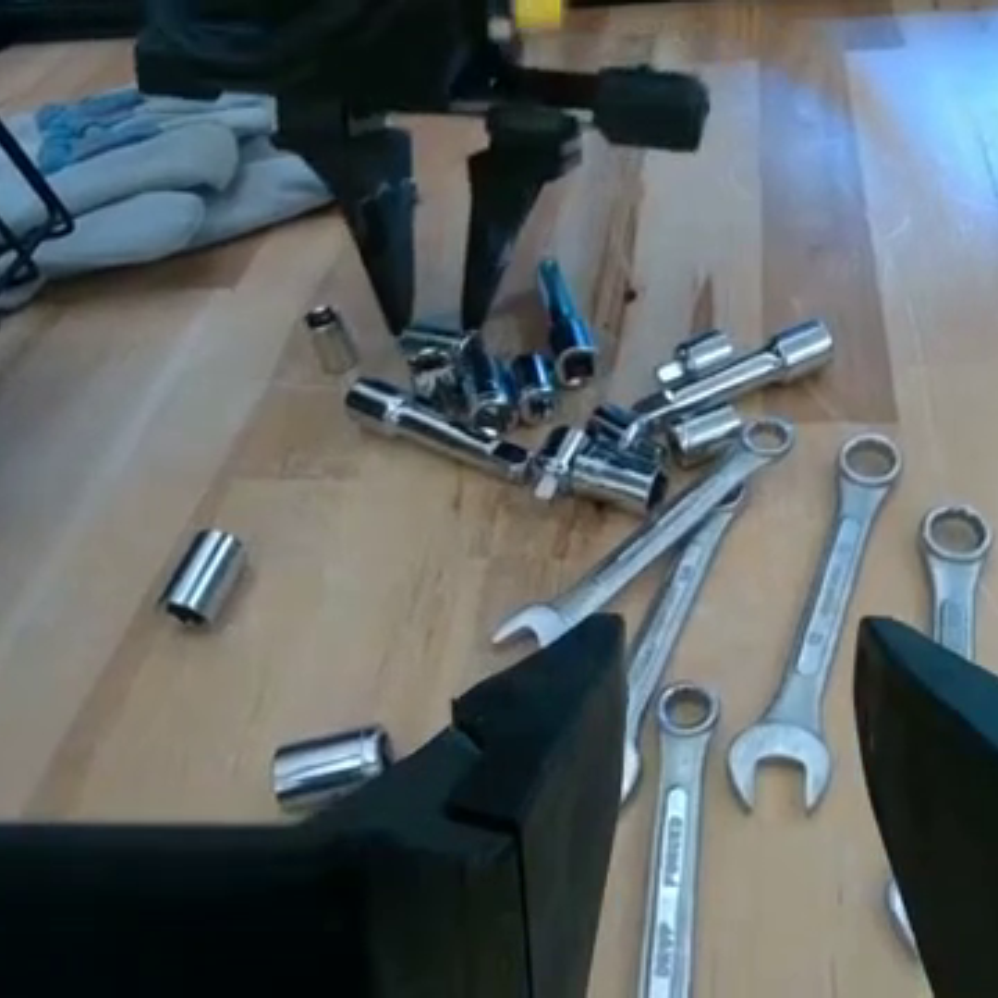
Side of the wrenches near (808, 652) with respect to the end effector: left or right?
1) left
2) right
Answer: 2) right
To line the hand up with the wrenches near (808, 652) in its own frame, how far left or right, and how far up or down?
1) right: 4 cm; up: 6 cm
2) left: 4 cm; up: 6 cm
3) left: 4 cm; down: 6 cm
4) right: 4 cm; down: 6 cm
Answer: 4) right: 4 cm; down: 6 cm
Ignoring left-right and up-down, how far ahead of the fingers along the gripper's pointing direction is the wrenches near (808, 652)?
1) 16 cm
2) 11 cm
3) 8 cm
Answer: 2) 11 cm
